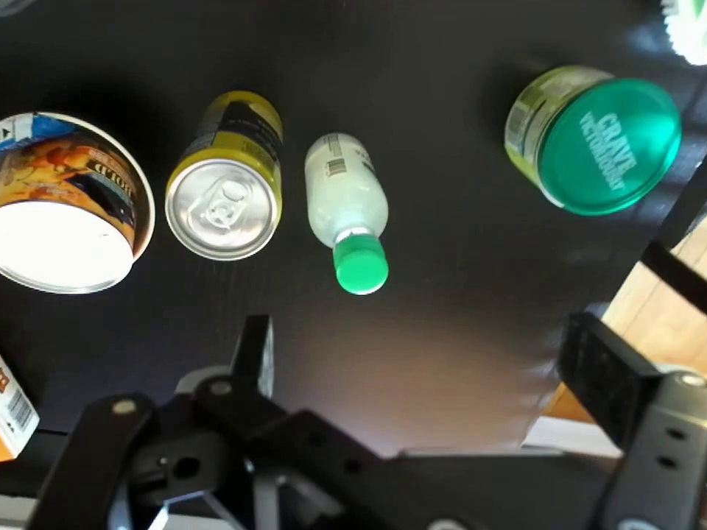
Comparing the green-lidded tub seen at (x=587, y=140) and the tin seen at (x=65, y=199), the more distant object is the green-lidded tub.
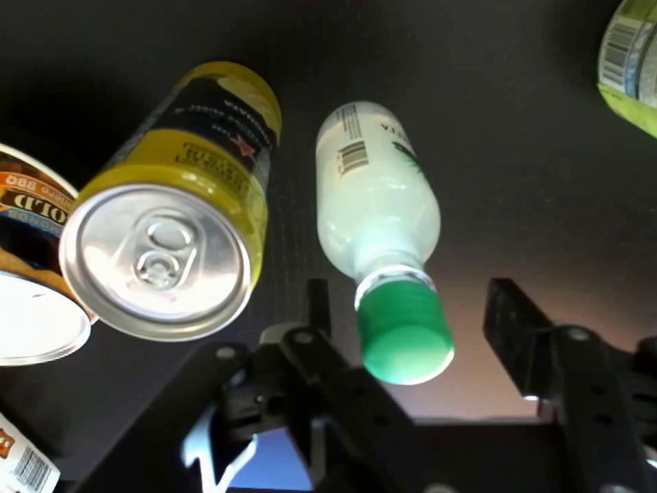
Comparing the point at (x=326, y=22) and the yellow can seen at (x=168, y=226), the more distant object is the point at (x=326, y=22).
